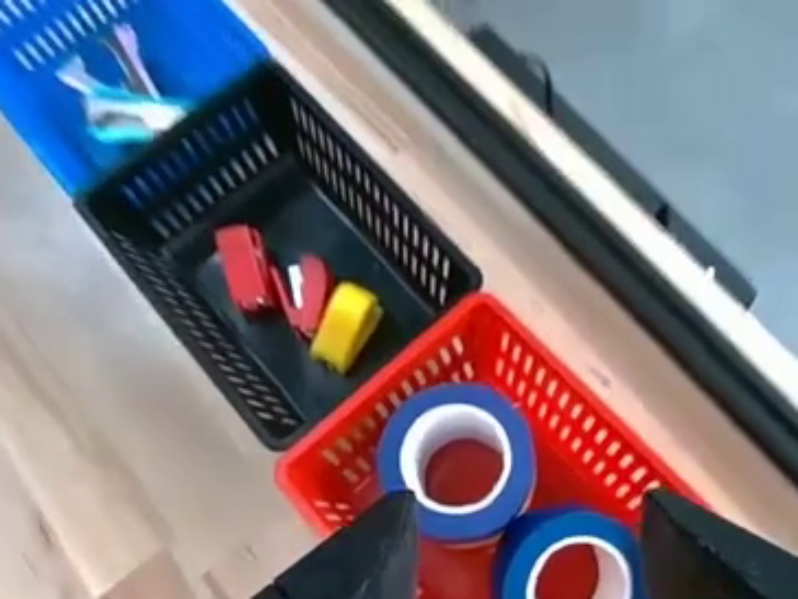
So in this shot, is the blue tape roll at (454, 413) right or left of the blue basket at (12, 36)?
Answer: right
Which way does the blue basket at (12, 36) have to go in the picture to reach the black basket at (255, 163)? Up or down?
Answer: down
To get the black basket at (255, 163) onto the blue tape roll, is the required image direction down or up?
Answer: down
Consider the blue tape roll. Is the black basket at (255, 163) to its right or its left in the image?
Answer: left
